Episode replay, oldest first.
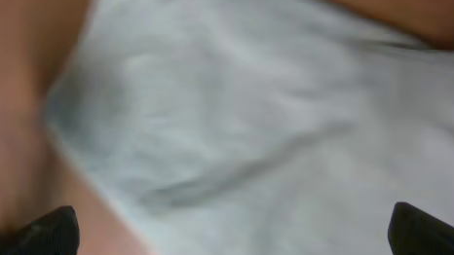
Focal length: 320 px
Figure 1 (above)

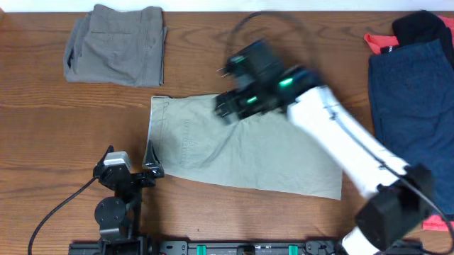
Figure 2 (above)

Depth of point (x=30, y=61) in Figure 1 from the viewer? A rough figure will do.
372 millimetres

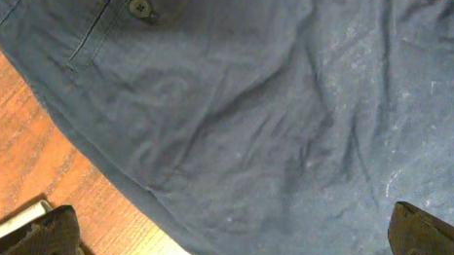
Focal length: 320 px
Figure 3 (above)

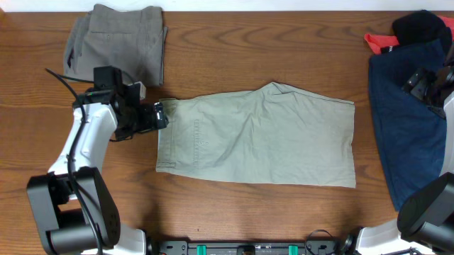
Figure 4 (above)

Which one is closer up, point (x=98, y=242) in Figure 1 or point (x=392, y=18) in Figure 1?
point (x=392, y=18) in Figure 1

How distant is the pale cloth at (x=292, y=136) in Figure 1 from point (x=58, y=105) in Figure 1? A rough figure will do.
259 millimetres

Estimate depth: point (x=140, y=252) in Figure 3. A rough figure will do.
266 millimetres

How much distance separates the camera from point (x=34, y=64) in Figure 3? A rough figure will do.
242 millimetres

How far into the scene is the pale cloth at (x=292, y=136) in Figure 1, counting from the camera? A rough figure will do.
267 millimetres

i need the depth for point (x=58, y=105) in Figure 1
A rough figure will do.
352 millimetres

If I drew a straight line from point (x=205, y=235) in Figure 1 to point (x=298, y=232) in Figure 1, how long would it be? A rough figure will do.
88 millimetres

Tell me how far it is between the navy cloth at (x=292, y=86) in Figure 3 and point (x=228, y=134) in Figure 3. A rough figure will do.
63 millimetres

